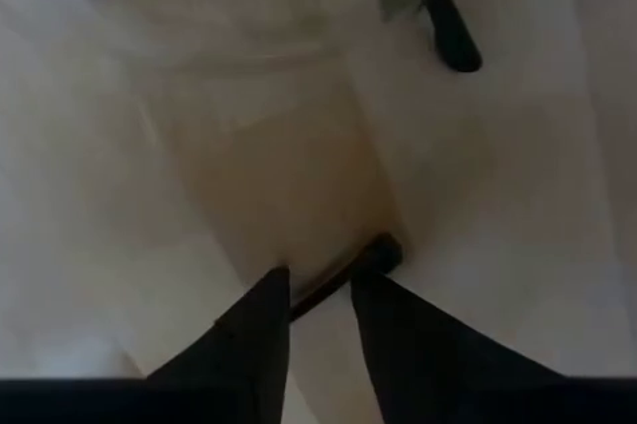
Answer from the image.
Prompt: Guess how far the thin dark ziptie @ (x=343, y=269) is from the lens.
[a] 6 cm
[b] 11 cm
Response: b

